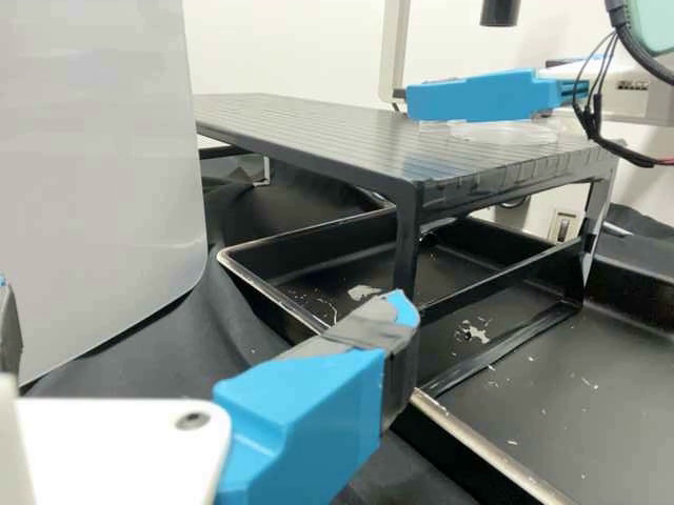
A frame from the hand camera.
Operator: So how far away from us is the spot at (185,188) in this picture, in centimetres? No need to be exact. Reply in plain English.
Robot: The spot at (185,188) lies at roughly 38 cm from the camera.
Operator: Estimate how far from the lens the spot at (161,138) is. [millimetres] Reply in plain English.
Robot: Measured from the camera, the spot at (161,138) is 352 mm away.
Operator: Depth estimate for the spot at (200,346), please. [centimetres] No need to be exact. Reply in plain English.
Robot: In this image, the depth of the spot at (200,346) is roughly 35 cm.
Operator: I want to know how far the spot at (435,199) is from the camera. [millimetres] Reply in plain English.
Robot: The depth of the spot at (435,199) is 244 mm.
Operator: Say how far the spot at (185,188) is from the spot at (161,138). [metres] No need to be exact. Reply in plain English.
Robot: distance from the spot at (185,188) to the spot at (161,138) is roughly 0.05 m
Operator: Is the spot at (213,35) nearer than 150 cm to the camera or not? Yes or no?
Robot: Yes.
